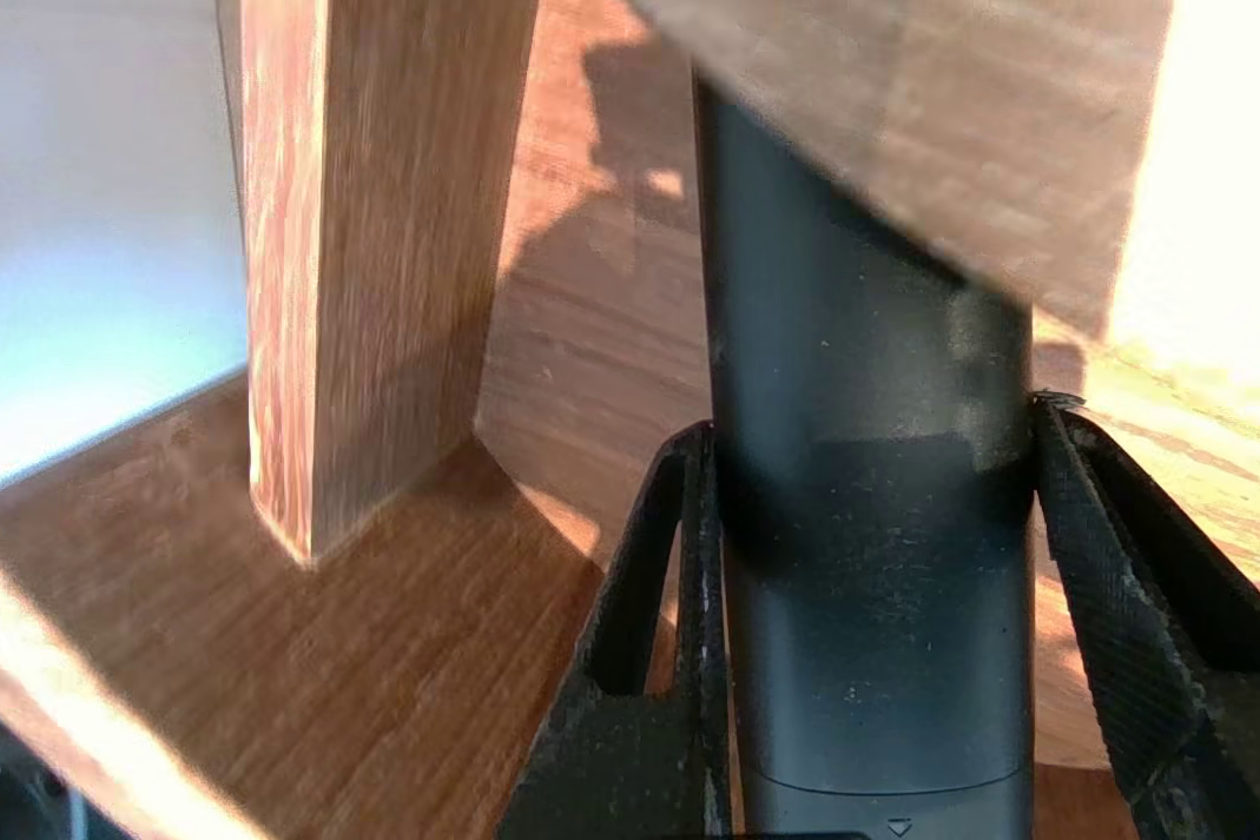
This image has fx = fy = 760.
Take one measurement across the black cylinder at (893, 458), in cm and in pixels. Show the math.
Physical size ≈ 4.3 cm
Edges: (718, 466), (1030, 453)
Apparent size = √((1030 - 718)² + (466 - 453)²) = 312 px
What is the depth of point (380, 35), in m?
0.11
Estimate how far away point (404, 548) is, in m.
0.17
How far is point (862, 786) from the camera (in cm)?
10.3
